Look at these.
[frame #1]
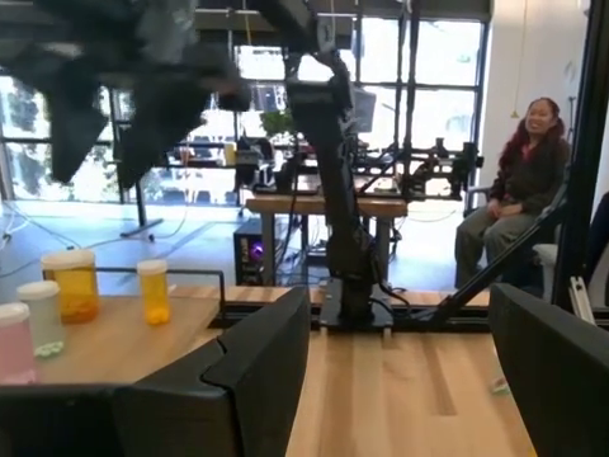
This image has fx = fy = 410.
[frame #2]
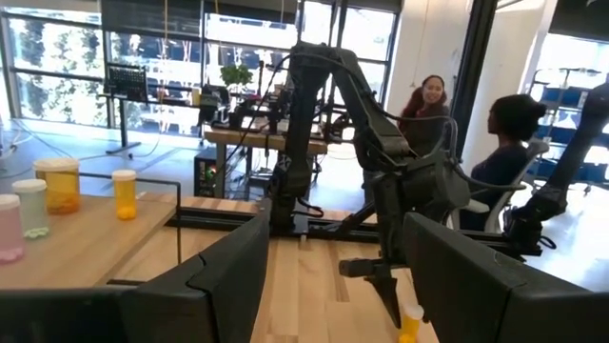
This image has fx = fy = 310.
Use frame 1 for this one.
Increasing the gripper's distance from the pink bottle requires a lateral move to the right.
